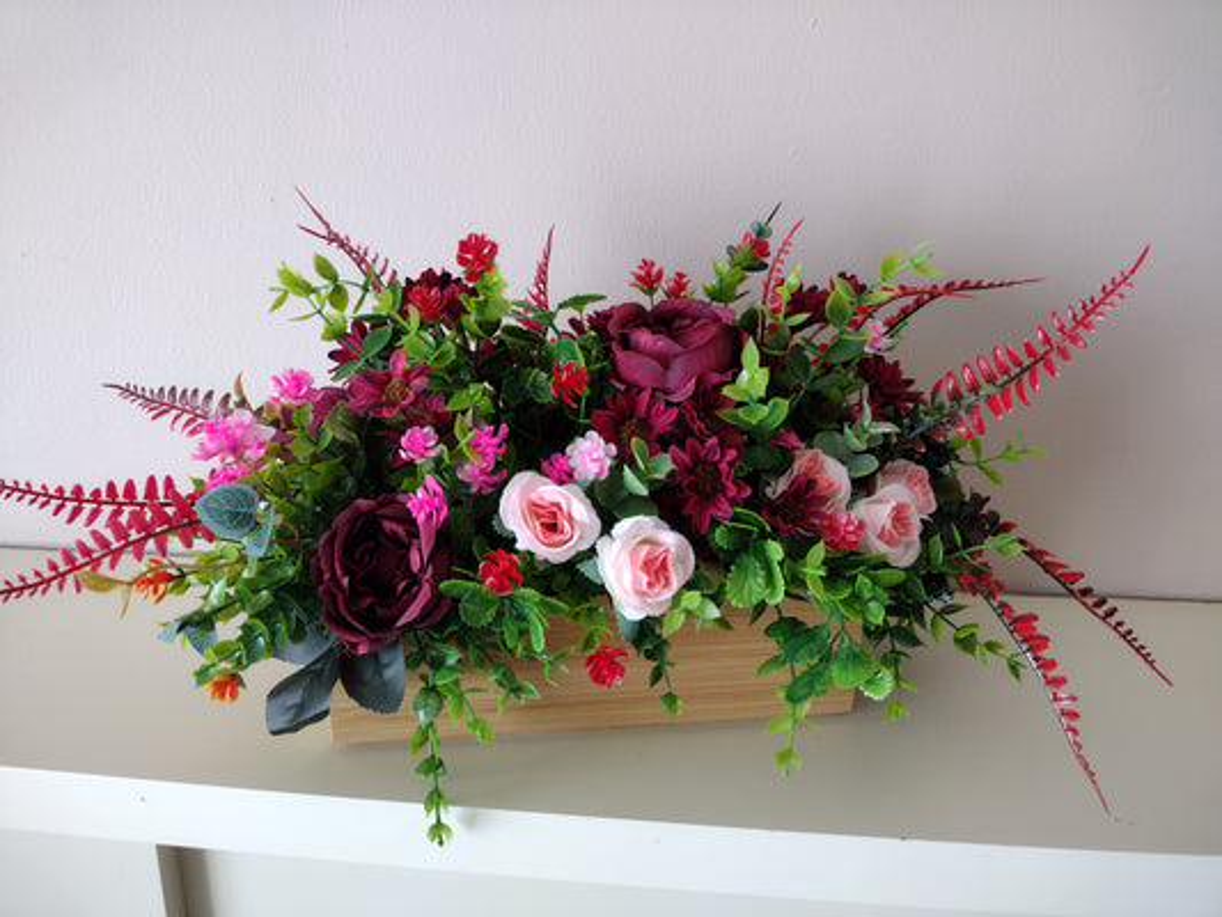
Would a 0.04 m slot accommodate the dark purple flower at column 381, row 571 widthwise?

no

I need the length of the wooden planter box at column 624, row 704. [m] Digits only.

0.336

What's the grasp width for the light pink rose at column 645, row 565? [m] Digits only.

0.053

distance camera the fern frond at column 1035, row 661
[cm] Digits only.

50.1

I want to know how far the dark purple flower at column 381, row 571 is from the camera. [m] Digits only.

0.501

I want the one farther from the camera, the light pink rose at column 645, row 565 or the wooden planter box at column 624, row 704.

wooden planter box

